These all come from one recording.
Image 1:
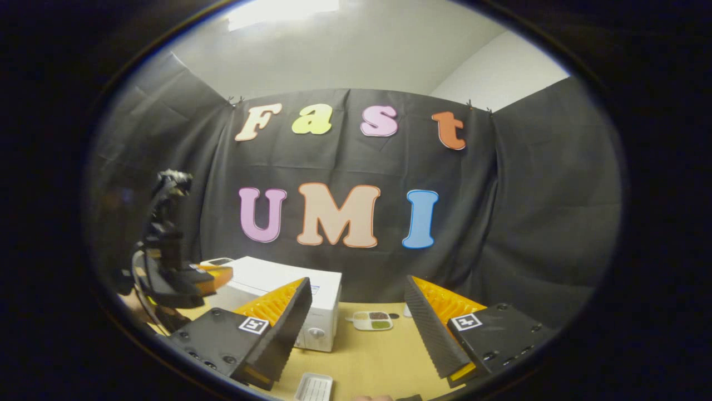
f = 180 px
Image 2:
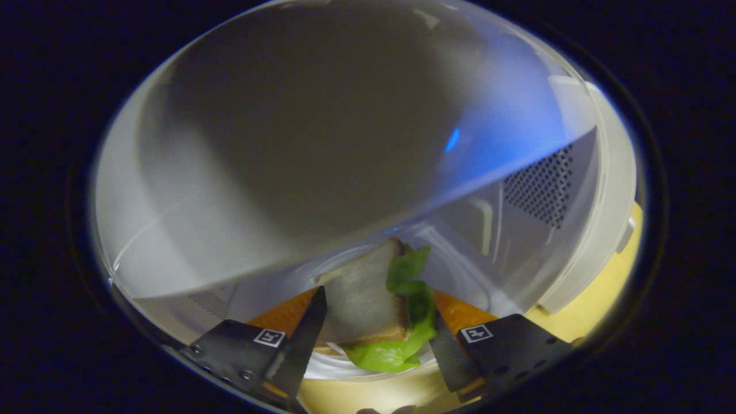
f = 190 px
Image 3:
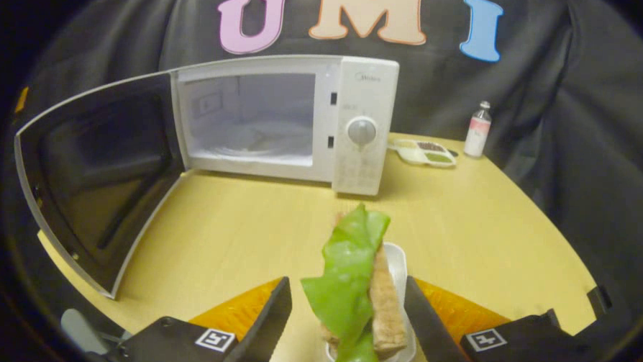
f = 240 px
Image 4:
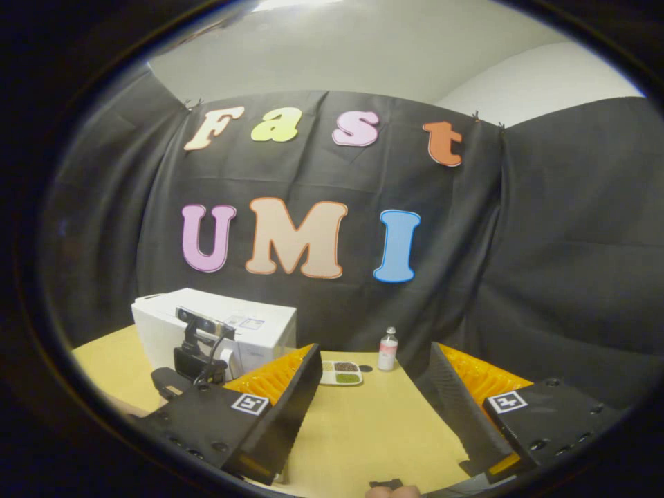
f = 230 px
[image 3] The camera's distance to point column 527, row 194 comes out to 67.3 cm.
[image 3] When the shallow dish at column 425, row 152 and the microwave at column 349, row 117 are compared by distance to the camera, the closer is the microwave.
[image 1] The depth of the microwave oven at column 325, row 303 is 37.8 cm.
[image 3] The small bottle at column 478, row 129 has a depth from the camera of 53.8 cm.
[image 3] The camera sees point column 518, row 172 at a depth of 69.2 cm.
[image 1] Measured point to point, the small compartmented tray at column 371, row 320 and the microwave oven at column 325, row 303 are 37.2 cm apart.
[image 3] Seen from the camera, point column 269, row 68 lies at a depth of 32.1 cm.
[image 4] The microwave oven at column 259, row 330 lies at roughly 45.7 cm from the camera.
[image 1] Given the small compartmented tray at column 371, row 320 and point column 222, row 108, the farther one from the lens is point column 222, row 108.
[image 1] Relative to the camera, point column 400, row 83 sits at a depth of 167.4 cm.
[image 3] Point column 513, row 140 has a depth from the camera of 65.9 cm.
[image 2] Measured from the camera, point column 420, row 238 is 22.5 cm away.
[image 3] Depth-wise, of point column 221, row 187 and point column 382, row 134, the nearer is point column 382, row 134.
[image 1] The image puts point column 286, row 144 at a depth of 82.2 cm.
